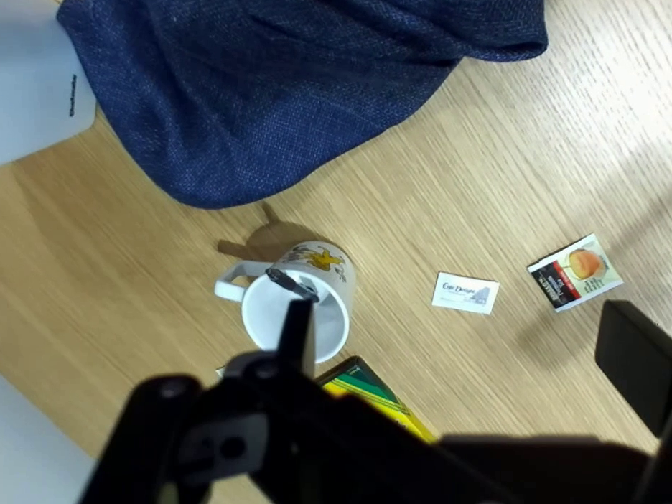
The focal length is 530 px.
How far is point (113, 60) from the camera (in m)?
0.431
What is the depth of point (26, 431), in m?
0.696
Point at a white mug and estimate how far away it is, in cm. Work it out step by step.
Position in the image: (314, 263)
Endpoints: (215, 289), (352, 306)
Size in the image = √((352 − 215)² + (306 − 289)²) = 138 px
True size ≈ 12.4 cm
Depth = focal length × true size ÷ size in the image = 530 × 12.4 ÷ 138 = 47.6 cm
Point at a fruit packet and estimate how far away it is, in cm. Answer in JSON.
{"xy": [573, 273], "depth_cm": 48.1}
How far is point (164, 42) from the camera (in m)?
0.413
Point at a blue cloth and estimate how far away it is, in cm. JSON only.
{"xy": [248, 87], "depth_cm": 42.8}
